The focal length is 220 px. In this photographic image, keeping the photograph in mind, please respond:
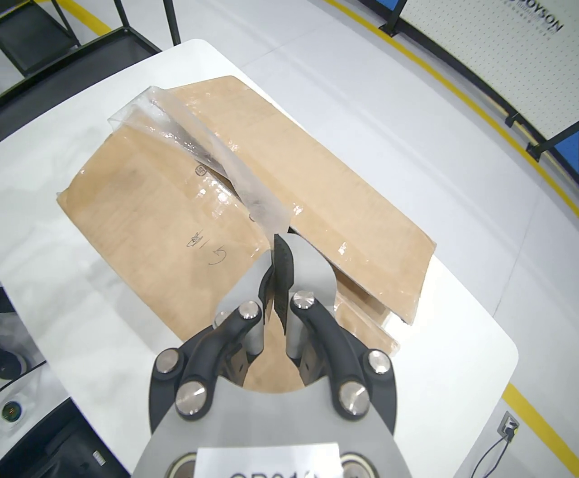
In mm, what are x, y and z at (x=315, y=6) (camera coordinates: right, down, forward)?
(235, -1826, 1562)

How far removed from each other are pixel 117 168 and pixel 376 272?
0.257m

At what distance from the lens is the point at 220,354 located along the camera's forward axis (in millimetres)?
69

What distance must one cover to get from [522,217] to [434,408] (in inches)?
64.95

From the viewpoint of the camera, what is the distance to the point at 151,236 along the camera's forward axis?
0.622 ft

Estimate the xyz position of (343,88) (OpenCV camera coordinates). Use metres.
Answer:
(0.369, -0.956, 1.346)

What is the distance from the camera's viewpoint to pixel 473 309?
39.2 cm

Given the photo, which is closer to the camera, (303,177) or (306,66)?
(303,177)

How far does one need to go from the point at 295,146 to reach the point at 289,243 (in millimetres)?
168

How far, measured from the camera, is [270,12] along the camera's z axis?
1462 mm

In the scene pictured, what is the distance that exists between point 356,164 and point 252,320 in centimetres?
126.4

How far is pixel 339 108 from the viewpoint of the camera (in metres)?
1.294

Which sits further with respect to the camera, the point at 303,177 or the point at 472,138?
the point at 472,138

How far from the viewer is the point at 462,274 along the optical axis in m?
1.112

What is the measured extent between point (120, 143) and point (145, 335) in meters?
0.260

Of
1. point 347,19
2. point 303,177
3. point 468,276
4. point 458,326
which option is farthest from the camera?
point 347,19

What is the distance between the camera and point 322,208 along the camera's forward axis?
218mm

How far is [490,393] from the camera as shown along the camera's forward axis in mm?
351

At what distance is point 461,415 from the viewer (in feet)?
1.103

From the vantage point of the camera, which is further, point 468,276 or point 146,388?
point 468,276

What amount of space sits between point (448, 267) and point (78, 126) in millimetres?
1481

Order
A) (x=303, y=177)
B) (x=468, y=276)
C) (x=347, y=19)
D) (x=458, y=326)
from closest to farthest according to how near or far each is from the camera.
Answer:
1. (x=303, y=177)
2. (x=458, y=326)
3. (x=468, y=276)
4. (x=347, y=19)

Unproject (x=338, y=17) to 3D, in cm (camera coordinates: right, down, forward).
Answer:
(41.2, -172.5, 156.2)
